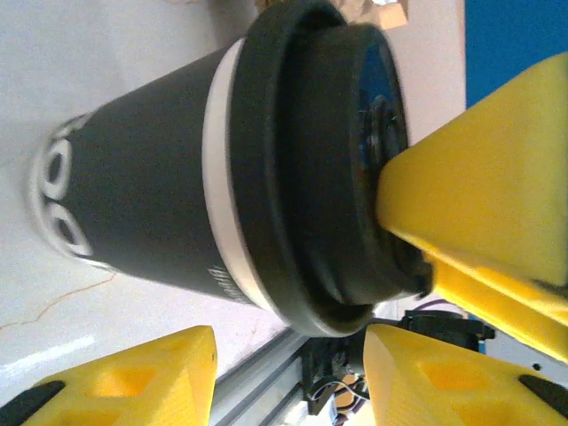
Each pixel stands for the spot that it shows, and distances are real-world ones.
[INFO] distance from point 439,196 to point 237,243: 4.2 cm
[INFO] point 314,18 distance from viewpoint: 8.3 cm
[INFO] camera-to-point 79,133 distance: 11.6 cm
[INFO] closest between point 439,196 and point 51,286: point 439,196
